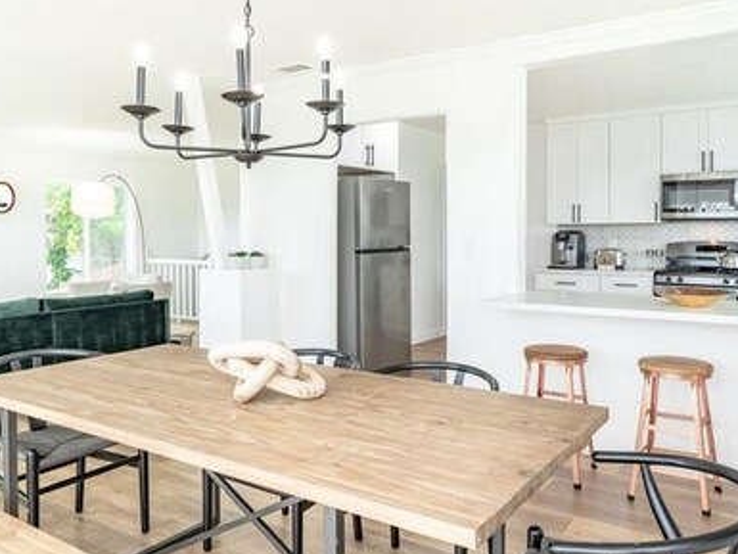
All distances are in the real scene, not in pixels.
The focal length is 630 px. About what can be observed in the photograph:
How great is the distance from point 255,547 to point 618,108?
190 inches

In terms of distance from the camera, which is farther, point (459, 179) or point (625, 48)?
point (459, 179)

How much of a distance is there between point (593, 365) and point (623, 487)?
2.37 feet

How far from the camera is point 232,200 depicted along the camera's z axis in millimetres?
9731

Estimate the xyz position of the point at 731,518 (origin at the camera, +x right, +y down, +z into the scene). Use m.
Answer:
(1.55, 1.03, 2.78)

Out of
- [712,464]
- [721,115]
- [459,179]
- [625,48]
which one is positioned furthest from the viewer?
[721,115]

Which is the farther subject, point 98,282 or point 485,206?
point 98,282

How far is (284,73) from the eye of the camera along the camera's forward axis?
453 centimetres

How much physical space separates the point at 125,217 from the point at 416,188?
4.77 m

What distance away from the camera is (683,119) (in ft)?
18.1

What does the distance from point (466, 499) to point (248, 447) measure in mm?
552

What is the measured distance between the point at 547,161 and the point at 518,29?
288cm

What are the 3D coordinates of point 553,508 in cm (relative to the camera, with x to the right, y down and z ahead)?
(83, 104, 292)

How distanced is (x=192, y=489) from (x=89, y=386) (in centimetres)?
127

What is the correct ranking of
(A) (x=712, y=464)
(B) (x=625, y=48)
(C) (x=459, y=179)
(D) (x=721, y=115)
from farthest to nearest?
(D) (x=721, y=115), (C) (x=459, y=179), (B) (x=625, y=48), (A) (x=712, y=464)

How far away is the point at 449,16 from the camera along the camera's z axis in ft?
10.9

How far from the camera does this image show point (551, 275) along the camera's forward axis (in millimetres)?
6055

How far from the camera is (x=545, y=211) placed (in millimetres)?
6386

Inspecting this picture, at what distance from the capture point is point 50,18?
3.32 m

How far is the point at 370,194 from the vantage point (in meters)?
5.22

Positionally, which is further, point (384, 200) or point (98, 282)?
point (98, 282)

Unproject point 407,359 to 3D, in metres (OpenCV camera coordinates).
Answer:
(0.35, 0.75, 5.85)

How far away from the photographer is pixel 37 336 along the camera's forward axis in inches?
173
